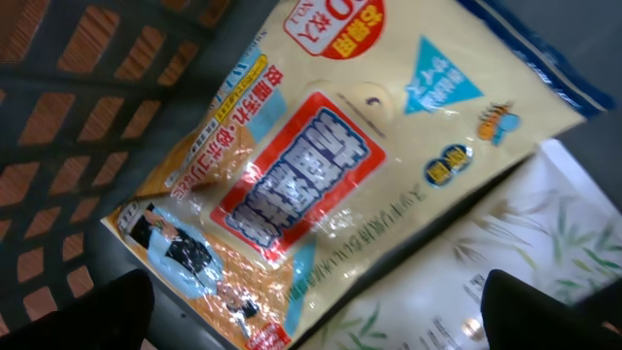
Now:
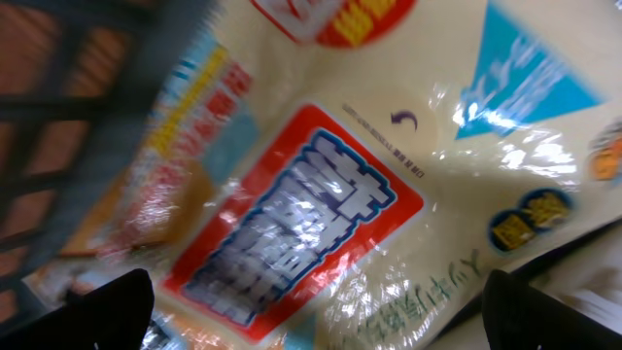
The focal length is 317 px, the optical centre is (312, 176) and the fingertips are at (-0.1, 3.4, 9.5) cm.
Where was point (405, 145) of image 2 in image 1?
[374, 118]
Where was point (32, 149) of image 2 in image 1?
[131, 118]
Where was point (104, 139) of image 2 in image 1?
[170, 114]
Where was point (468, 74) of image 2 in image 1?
[409, 76]
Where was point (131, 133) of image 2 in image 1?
[190, 109]
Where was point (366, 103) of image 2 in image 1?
[351, 92]
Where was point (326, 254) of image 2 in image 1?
[325, 192]
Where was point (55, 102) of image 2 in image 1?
[149, 87]
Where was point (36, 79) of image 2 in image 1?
[142, 72]
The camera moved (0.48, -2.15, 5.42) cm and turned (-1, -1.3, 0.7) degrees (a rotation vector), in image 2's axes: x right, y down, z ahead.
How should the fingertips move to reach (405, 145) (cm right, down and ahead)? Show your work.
Match in image 1: (374, 118)
Lens distortion: small
Without the rotation = (374, 118) rotated by (1, 1.3, -0.7) degrees = (381, 111)
Parallax in y = 111 - 145 = -34 px
Pixels from centre = 111 - 176 = -65 px
Depth = (focal length × move down - pixels from centre × move ahead) / parallax = (317 × (-2.15) - (-65) × 5.42) / (-34) = (-681.55 - (-352.3)) / (-34) = -329.25 / (-34) = 9.7 cm
Right of the camera = (x - centre x) × depth / focal length = (405 - 312) × 9.7 / 317 = 2.8 cm
Down from the camera = (y - centre y) × depth / focal length = (145 - 176) × 9.7 / 317 = -0.9 cm
From the fingertips = (right, down, depth) - fingertips = (2.8, -0.9, 9.7) - (-0.1, 3.4, 9.5) = (2.9, -4.3, 0.2) cm
Would closing now pinch that exact spot? no
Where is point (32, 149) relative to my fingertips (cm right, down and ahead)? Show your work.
Match in image 1: (131, 118)
Lens distortion: small
Without the rotation = (131, 118) rotated by (1, 1.3, -0.7) degrees = (139, 115)
Parallax in x = 139 - 32 = 107 px
Pixels from centre = 139 - 312 = -173 px
Depth = (focal length × move right - pixels from centre × move ahead) / parallax = (317 × 0.48 - (-173) × 5.42) / 107 = (152.16 - (-937.66)) / 107 = 1089.82 / 107 = 10.2 cm
Right of the camera = (x - centre x) × depth / focal length = (32 - 312) × 10.2 / 317 = -9.0 cm
Down from the camera = (y - centre y) × depth / focal length = (149 - 176) × 10.2 / 317 = -0.9 cm
From the fingertips = (right, down, depth) - fingertips = (-9.0, -0.9, 10.2) - (-0.1, 3.4, 9.5) = (-8.9, -4.3, 0.7) cm
Would closing now pinch that exact spot? no
